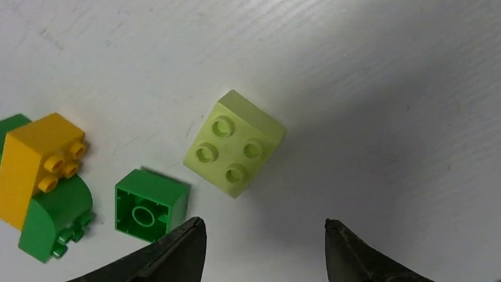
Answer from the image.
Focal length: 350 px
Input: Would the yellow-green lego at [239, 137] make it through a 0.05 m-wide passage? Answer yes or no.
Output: Yes.
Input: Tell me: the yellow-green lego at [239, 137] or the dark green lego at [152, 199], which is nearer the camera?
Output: The yellow-green lego.
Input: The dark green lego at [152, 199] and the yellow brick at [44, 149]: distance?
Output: 0.058 m.
